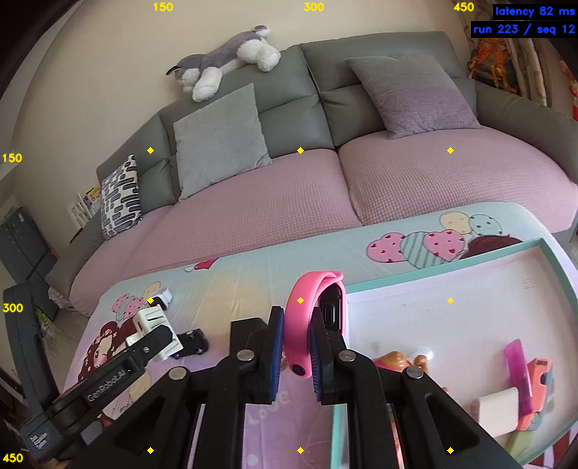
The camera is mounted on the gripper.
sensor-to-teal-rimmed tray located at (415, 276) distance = 21 centimetres
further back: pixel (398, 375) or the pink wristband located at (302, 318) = the pink wristband located at (302, 318)
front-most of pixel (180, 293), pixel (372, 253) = pixel (372, 253)
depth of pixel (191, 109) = 80 centimetres
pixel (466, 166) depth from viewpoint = 36 centimetres
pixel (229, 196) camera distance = 63 centimetres
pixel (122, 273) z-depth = 60 centimetres
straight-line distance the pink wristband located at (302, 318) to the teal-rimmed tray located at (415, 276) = 17 centimetres
